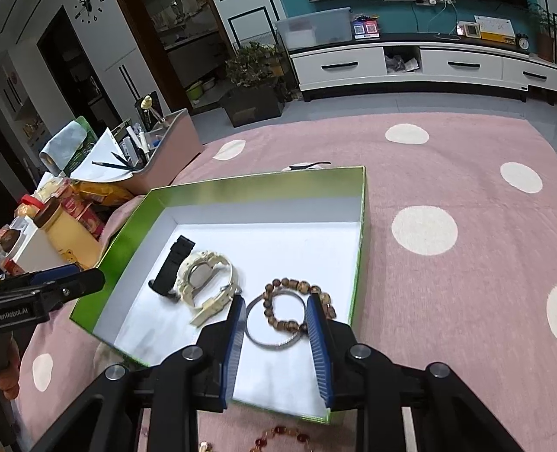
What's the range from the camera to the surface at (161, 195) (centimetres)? Roughly 33.8 cm.
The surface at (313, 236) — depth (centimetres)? Roughly 28.8 cm.
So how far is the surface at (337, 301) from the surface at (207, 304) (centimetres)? Roughly 12.2 cm.
